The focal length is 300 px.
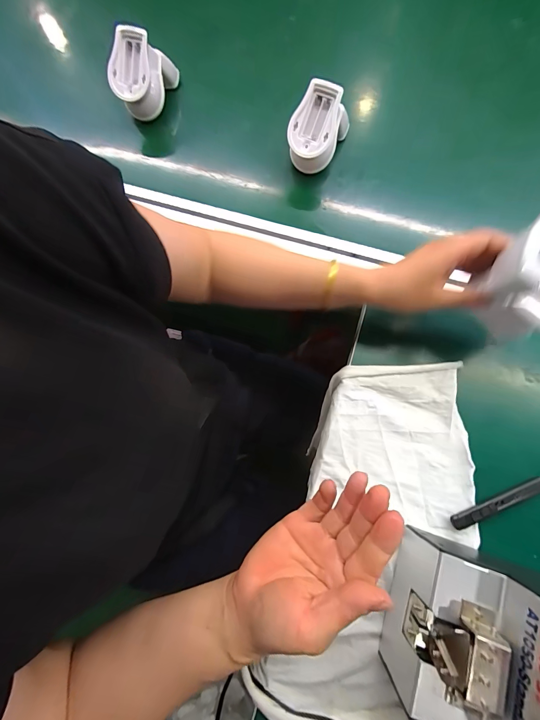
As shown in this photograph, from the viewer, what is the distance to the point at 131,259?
240mm

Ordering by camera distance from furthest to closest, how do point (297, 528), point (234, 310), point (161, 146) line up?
point (161, 146) → point (234, 310) → point (297, 528)

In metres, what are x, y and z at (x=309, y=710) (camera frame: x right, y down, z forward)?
(0.038, 0.340, 0.293)

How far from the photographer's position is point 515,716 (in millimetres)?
212

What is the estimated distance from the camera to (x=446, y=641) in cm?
24.4

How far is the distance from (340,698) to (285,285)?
0.430 m

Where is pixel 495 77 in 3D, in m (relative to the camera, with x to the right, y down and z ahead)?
(0.563, -0.706, 0.752)

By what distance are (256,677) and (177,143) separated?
145.7cm

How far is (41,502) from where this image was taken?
18.8cm

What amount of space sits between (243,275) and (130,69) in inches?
14.34

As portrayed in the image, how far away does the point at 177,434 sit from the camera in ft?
0.965

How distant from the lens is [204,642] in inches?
9.33

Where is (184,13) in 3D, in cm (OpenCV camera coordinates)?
(-23.5, -95.1, 82.7)

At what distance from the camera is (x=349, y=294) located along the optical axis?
0.345m

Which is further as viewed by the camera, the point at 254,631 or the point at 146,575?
the point at 146,575

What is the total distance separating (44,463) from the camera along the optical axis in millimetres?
191

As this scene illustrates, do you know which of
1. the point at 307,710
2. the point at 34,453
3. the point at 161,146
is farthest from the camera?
the point at 161,146

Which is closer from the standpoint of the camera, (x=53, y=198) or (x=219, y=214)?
(x=53, y=198)

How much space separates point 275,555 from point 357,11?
1130 millimetres

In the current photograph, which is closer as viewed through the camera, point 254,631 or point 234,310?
point 254,631

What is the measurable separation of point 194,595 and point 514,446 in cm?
60.9

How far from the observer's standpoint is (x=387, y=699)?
29.6cm

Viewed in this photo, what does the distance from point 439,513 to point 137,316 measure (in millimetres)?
381
